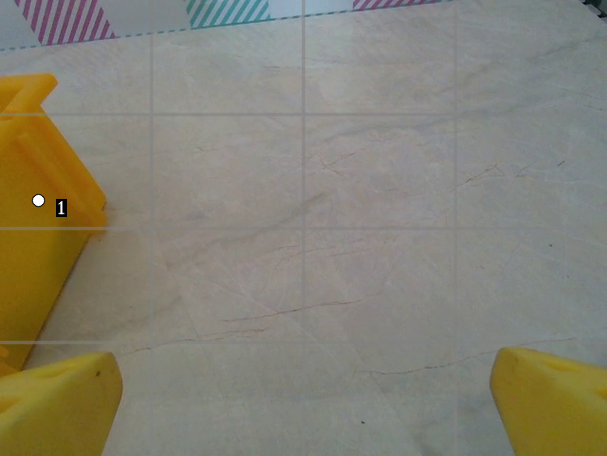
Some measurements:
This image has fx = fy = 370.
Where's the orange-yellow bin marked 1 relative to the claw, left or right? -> Left.
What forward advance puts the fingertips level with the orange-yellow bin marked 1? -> 89 millimetres.
